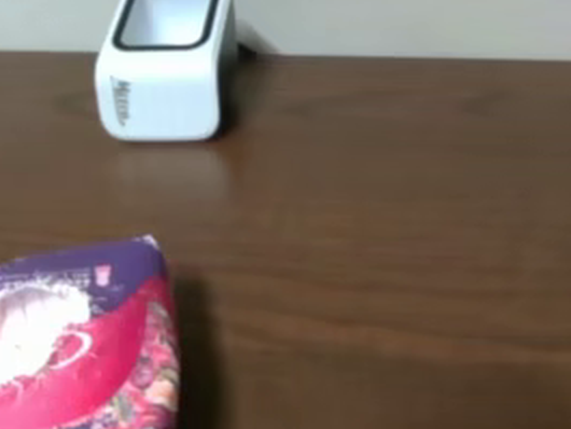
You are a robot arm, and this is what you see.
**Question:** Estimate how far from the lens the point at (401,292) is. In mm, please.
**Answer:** 356 mm.

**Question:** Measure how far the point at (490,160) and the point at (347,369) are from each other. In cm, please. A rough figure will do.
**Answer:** 20 cm.

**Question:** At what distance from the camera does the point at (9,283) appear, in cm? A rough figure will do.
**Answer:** 30 cm.

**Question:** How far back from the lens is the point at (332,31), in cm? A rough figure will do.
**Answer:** 59 cm.

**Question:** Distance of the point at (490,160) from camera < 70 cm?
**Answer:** Yes.

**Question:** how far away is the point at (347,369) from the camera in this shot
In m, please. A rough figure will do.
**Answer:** 0.32 m.

